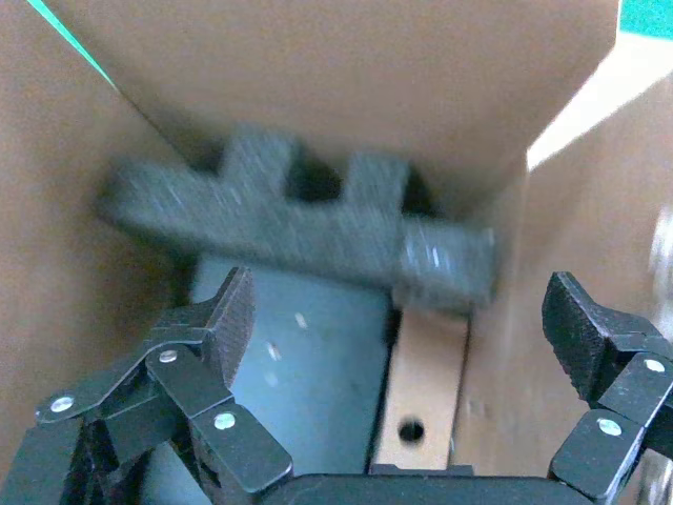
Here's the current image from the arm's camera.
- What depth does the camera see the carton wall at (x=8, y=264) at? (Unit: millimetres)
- 237 millimetres.
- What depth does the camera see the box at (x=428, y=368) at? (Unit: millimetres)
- 331 millimetres.
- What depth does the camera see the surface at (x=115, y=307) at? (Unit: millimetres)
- 334 millimetres.
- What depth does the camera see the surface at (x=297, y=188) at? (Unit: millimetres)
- 319 millimetres.
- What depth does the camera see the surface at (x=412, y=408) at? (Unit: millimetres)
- 328 millimetres.
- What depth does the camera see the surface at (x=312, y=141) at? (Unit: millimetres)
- 298 millimetres.
